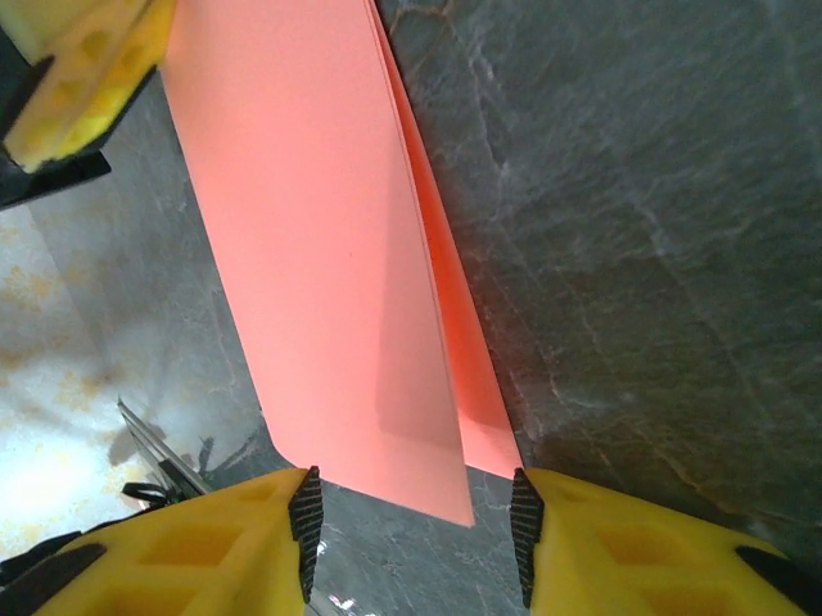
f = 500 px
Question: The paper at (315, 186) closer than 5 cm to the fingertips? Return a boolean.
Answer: false

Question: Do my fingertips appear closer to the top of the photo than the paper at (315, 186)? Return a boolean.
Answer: false

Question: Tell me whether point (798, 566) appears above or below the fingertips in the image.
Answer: below

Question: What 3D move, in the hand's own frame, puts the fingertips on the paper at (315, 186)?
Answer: left: 2.2 cm / up: 4.8 cm / forward: 3.9 cm

